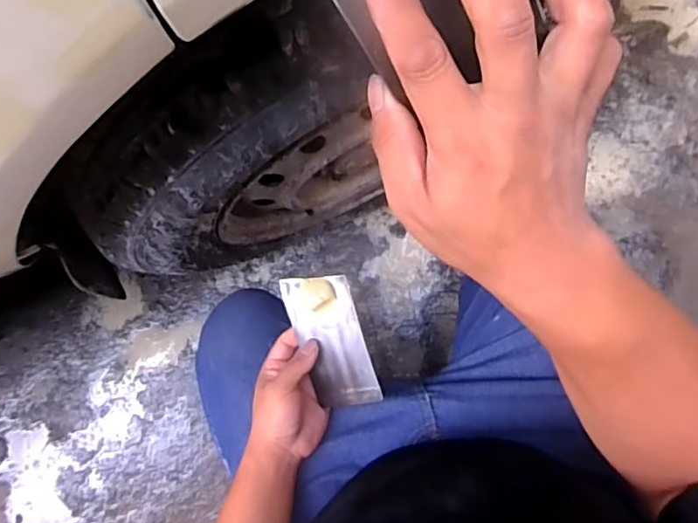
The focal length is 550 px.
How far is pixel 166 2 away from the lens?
0.721ft

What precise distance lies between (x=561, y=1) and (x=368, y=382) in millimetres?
395

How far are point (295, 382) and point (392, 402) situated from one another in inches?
4.20

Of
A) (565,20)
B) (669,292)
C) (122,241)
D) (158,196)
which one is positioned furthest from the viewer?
(669,292)

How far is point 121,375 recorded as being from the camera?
951mm

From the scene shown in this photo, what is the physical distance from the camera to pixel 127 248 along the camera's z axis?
0.514 meters

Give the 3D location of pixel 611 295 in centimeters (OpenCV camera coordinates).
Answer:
(12.4, 1.6, 26.4)

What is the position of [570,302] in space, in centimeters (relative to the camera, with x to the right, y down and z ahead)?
(10.2, 1.9, 25.5)

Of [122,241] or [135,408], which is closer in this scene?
[122,241]

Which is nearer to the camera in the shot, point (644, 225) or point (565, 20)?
point (565, 20)

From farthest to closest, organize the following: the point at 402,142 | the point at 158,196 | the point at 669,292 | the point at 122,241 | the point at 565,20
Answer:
the point at 669,292 → the point at 122,241 → the point at 158,196 → the point at 402,142 → the point at 565,20

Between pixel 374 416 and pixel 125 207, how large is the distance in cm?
31.4

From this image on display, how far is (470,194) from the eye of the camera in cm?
22.8

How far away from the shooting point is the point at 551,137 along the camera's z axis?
226 mm

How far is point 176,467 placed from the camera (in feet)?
3.063

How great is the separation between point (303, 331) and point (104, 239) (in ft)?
0.679

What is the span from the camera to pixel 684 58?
3.033 feet

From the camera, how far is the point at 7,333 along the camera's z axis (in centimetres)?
98.0

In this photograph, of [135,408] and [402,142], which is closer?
[402,142]

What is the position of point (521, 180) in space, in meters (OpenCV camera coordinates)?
(0.071, -0.033, 0.227)

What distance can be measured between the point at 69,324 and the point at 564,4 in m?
0.976

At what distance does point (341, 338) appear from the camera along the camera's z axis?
0.542 metres

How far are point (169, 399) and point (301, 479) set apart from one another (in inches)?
18.47
